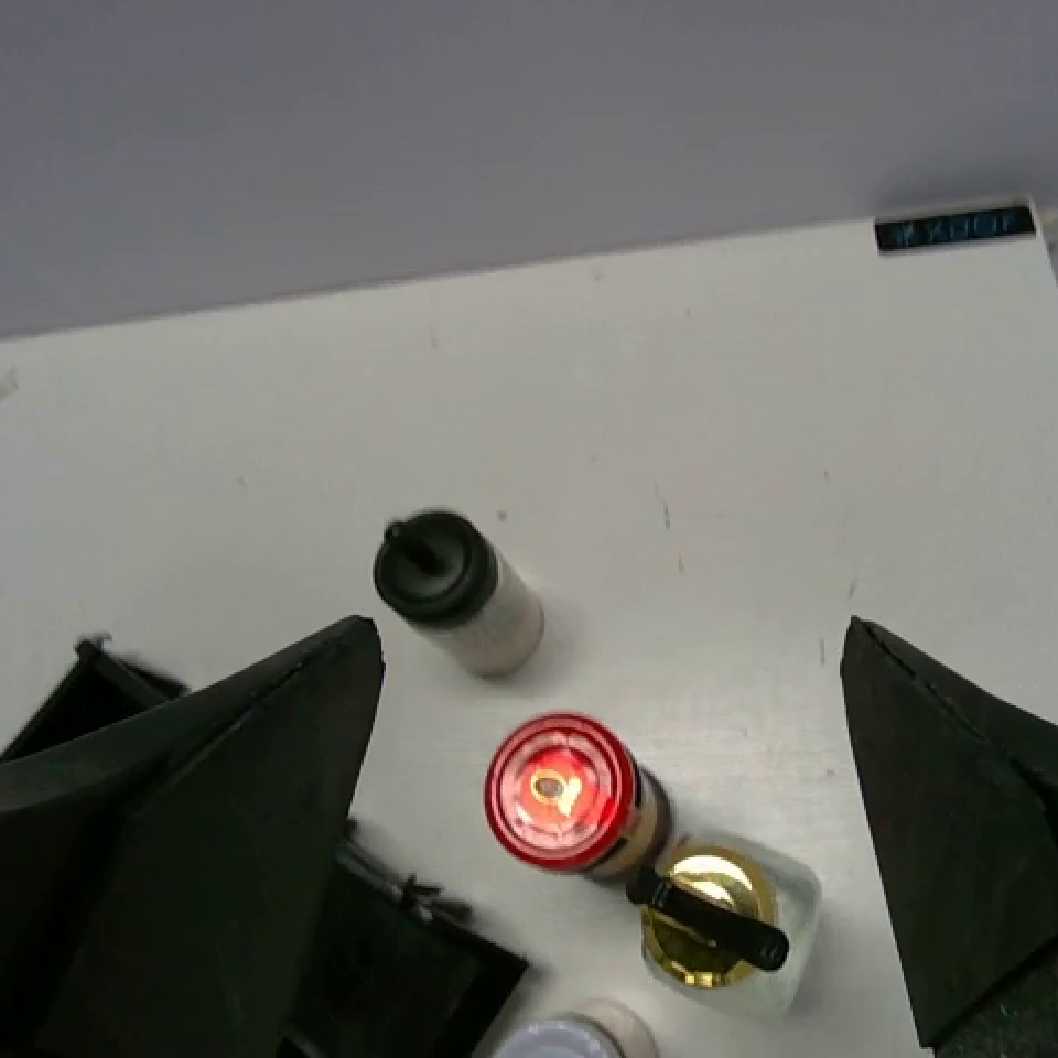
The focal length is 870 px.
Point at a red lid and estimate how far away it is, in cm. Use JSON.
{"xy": [560, 783], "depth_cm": 36.9}
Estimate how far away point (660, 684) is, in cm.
51.8
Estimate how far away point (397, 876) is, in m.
0.496
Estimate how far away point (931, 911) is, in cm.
10.3
